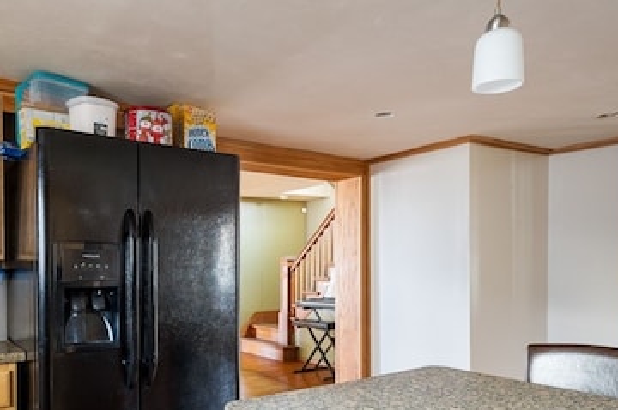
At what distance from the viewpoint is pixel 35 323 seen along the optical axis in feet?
5.67

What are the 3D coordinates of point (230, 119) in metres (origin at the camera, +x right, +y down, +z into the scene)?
(-0.46, -0.48, 2.94)

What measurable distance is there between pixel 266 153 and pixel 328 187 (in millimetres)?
3897

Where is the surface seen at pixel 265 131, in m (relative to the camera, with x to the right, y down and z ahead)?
(-0.29, -0.45, 3.24)

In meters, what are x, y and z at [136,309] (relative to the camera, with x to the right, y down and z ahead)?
(-0.70, 0.42, 1.94)

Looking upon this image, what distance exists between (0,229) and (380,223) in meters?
2.85

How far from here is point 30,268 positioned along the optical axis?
180cm

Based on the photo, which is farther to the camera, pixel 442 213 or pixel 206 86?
pixel 442 213

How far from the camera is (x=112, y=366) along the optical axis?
186cm

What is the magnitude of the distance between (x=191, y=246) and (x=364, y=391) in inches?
41.8

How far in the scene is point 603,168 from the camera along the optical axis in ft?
13.2

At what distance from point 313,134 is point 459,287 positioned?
1433mm

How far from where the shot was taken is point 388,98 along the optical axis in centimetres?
276

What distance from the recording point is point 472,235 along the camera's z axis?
3616 millimetres

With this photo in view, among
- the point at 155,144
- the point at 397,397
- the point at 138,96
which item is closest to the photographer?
the point at 397,397

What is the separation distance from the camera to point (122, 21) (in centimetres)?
174

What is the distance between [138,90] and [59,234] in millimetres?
889

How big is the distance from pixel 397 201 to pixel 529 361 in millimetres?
2276

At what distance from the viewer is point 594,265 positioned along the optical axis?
3.97 meters

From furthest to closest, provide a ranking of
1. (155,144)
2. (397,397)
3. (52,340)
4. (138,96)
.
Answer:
1. (138,96)
2. (155,144)
3. (52,340)
4. (397,397)

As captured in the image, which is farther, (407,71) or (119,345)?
(407,71)

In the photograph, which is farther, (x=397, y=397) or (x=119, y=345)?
(x=119, y=345)

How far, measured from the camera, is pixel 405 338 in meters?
3.89
